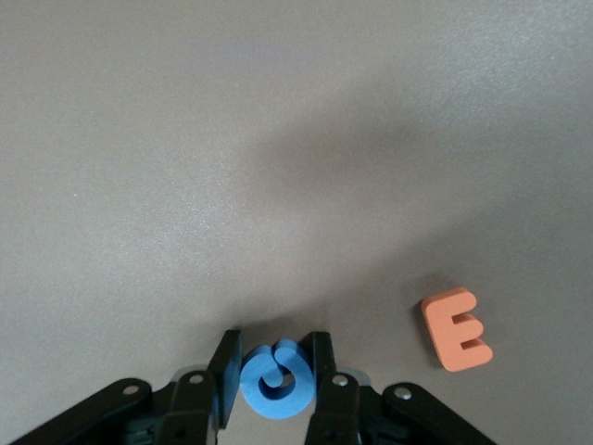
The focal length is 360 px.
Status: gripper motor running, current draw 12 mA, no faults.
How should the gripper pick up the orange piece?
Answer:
Close the fingers gently on its outer sides, keeping them low over the surface because the piece looks fairly flat.
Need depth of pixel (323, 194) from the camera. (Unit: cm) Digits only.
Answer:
15.0
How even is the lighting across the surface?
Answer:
It is uneven, with brighter patches and soft, darker shadows across the surface.
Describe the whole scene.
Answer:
A black gripper reaches in from the bottom edge over a plain grey surface, with a curled blue letter-shaped piece between its fingertips. An orange piece shaped like an E lies to the right. The rest of the surface is empty.
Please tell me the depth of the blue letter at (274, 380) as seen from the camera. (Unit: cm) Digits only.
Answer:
14.8
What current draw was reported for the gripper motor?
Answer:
12 mA
